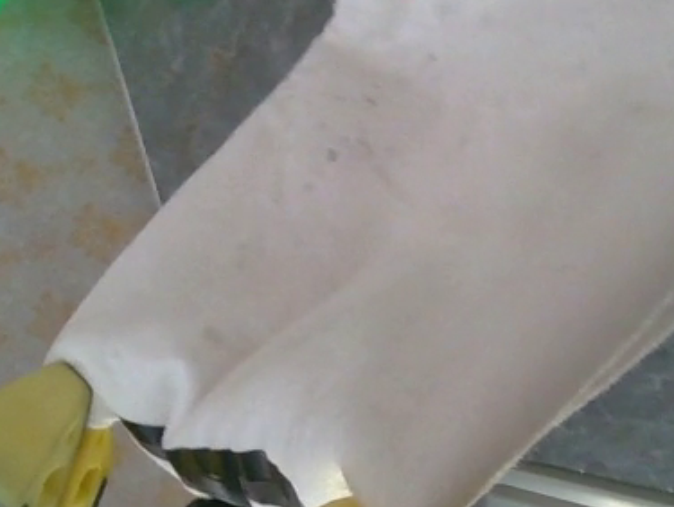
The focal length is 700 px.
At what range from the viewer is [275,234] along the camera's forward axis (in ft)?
0.76

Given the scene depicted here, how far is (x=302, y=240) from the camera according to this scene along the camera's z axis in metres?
0.23

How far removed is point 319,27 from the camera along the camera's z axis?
1.315 feet

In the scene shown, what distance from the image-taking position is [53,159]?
27.64 inches

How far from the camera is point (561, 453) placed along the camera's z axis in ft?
1.12

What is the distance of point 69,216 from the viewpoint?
70.7cm

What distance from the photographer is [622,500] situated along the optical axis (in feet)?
1.04

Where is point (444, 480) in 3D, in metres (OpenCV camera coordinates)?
(0.014, 0.029, 0.088)

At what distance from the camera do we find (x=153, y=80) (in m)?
0.59

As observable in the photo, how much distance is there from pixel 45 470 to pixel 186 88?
16.08 inches

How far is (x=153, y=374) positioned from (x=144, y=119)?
1.564 ft

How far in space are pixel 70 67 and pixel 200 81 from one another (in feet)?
0.83

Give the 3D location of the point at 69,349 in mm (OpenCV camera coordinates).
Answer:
(-77, 28, 208)

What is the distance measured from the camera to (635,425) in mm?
301

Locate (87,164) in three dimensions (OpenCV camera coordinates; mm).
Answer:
(-247, -88, 720)
